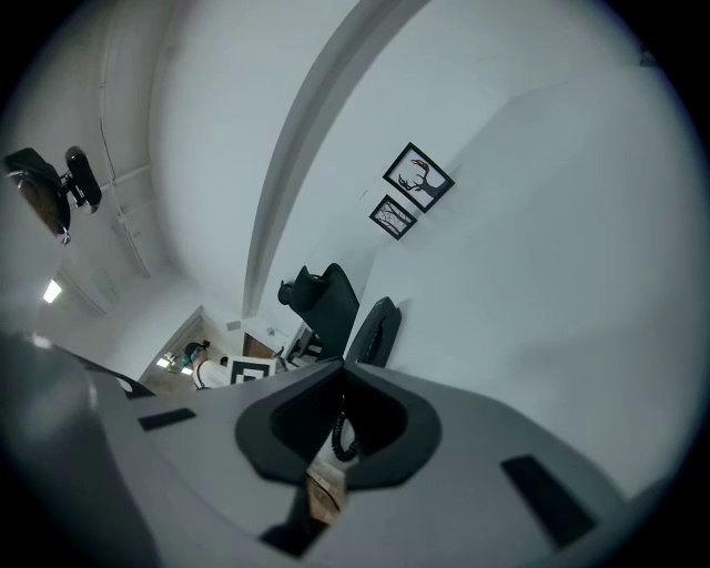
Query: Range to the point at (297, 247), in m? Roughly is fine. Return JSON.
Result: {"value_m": 1.2}
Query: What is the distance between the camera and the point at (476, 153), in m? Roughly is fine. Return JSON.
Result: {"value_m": 0.4}
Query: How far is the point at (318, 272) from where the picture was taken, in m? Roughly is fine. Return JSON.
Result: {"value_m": 1.3}
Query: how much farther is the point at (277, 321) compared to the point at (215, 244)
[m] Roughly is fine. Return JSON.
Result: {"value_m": 0.8}
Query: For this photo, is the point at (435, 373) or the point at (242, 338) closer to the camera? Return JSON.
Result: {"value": "point at (435, 373)"}
